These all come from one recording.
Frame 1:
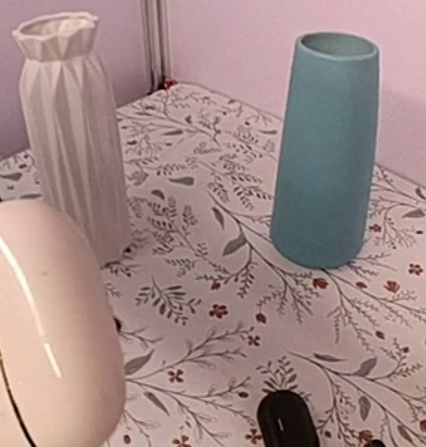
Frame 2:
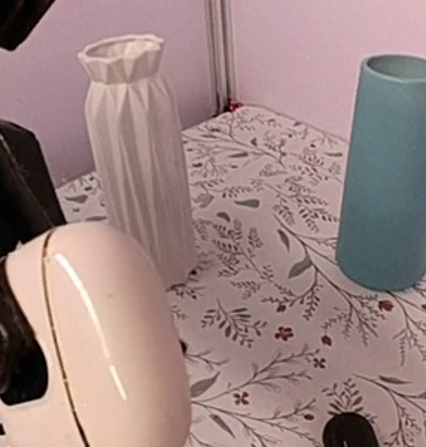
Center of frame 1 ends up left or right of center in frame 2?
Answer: right
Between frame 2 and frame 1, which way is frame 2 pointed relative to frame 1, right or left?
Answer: left
